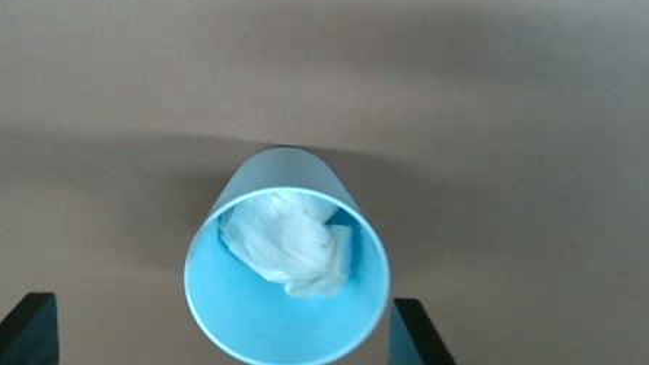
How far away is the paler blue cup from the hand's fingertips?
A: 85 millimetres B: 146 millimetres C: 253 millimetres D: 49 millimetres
A: 85 millimetres

